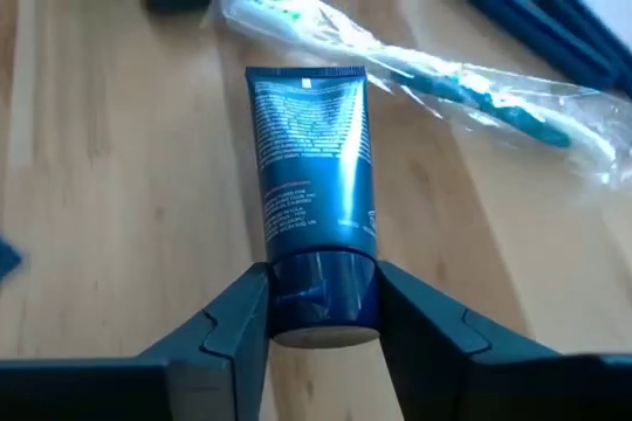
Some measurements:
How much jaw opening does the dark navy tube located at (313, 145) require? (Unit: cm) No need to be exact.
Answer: 3 centimetres
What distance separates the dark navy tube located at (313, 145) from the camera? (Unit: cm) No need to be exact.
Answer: 11 centimetres
